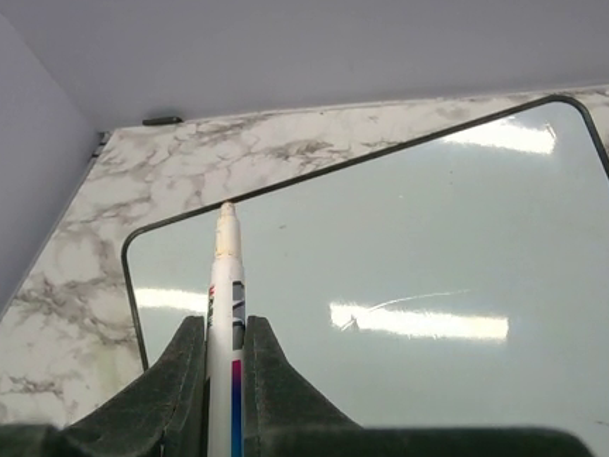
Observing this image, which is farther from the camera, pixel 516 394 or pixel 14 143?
pixel 14 143

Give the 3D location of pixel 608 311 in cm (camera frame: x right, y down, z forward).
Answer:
(25.5, 7.0, 48.5)

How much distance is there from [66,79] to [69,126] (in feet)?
0.27

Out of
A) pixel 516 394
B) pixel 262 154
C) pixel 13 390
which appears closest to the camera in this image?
pixel 516 394

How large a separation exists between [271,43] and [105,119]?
15.59 inches

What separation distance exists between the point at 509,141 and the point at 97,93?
2.348ft

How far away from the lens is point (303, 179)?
1.678 ft

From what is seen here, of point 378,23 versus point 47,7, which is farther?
point 47,7

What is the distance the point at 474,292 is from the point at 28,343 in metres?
0.59

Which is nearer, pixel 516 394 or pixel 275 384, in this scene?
pixel 275 384

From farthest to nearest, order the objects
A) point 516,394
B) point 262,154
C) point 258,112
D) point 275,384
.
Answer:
point 258,112, point 262,154, point 516,394, point 275,384

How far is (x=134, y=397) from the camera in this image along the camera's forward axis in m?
0.09

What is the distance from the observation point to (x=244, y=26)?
0.76 m

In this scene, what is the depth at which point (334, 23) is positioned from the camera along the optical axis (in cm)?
72.3

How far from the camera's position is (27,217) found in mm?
878

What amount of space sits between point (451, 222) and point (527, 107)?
0.11m

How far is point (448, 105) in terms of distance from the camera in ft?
2.45

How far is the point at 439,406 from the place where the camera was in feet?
1.47

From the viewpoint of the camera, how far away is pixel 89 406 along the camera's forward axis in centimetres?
62.5

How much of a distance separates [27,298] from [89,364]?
0.19 meters

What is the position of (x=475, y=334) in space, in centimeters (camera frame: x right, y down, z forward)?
(14.2, 8.9, 47.1)

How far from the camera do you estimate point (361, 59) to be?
2.481ft

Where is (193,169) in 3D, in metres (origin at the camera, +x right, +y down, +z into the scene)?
(-0.170, -0.089, 0.839)
